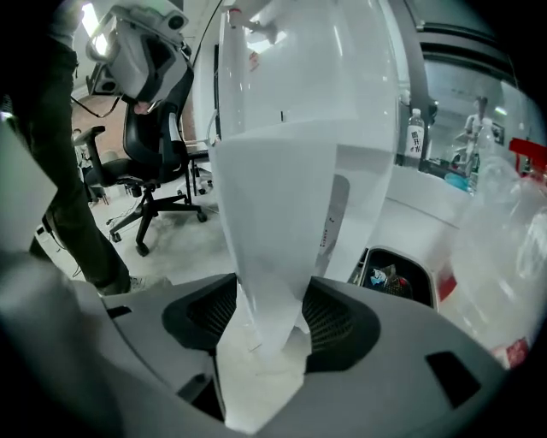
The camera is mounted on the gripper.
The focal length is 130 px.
**Estimate depth: the point at 292,334. Report lengths in cm. A rough figure will do.**
26 cm

**Which object lies further away from the lens, the point at 385,271 or the point at 228,109?**
the point at 385,271

**How far back from the lens is the point at 166,120 (cm)? A rough figure will do.**
43 cm

**How much distance lies between the point at 385,271 and the point at 209,204, point to point (cm)? A rough figure will do.**
114 cm

